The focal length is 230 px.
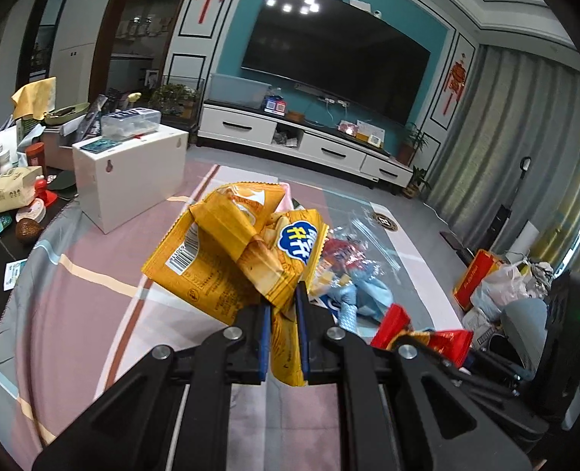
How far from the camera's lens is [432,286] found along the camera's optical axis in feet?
1.372

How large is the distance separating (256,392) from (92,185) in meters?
0.318

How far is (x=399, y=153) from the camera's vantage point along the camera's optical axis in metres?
2.193

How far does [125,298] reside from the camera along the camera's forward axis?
20.9 centimetres

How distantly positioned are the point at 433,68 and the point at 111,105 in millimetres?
2779

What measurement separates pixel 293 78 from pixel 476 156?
208.7 centimetres

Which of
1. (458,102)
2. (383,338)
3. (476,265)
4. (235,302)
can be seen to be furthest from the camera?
(458,102)

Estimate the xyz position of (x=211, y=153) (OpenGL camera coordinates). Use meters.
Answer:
(-0.611, 0.641, -1.681)

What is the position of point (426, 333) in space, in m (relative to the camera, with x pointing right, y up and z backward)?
(0.105, -0.075, -0.145)

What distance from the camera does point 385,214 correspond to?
2.058 ft

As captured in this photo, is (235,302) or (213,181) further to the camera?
(213,181)

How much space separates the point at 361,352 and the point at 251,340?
0.039 meters

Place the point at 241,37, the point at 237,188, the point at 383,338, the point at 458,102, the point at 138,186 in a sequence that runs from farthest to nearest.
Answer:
the point at 458,102 > the point at 241,37 > the point at 138,186 > the point at 383,338 > the point at 237,188

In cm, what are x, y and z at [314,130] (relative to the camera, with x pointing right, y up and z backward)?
(20.7, 86.8, -177.7)

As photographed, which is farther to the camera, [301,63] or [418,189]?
[418,189]

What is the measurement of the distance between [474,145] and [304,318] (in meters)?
2.894

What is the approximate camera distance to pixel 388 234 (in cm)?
53.8

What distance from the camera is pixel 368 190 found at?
6.872 feet

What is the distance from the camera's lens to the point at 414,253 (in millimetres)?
507

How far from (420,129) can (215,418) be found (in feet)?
9.209

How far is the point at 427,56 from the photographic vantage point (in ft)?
5.031

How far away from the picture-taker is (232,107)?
157.9 centimetres

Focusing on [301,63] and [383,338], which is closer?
[383,338]
